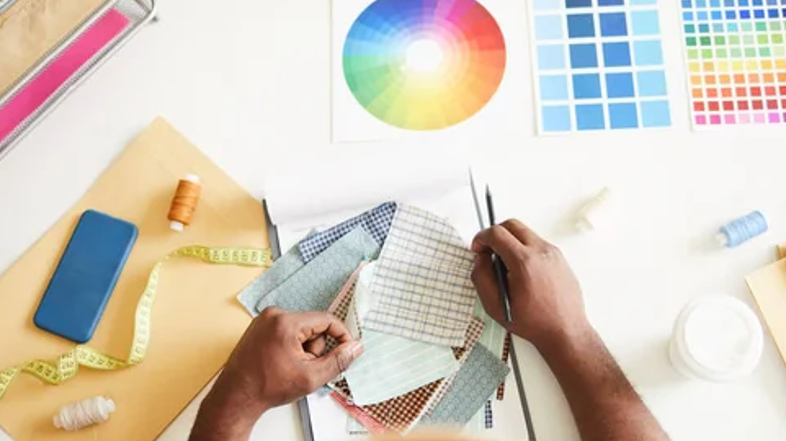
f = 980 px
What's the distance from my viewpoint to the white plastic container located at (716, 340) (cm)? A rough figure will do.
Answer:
Somewhere near 100 cm.
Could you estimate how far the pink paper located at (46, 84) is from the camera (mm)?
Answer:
It's about 1082 mm away.
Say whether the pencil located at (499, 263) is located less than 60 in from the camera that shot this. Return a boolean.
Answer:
True
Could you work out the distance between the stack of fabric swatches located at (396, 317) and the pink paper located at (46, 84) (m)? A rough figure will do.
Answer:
0.47 m
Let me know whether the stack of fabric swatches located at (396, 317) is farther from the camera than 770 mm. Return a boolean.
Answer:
True
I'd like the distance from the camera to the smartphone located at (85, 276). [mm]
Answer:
It's roughly 1082 mm from the lens.
